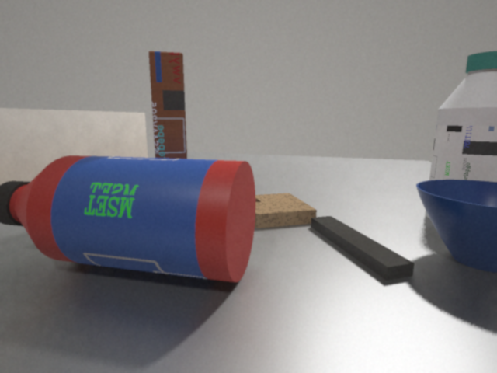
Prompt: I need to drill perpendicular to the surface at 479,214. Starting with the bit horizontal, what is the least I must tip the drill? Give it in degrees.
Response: About 22 degrees.

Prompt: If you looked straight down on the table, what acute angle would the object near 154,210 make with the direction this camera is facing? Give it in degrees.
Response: About 77 degrees.

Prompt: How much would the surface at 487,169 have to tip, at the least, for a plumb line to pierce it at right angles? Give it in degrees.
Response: About 90 degrees.

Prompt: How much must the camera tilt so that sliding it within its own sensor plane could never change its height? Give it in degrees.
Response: About 78 degrees.

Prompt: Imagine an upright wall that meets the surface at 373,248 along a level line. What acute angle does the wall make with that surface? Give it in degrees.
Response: About 90 degrees.

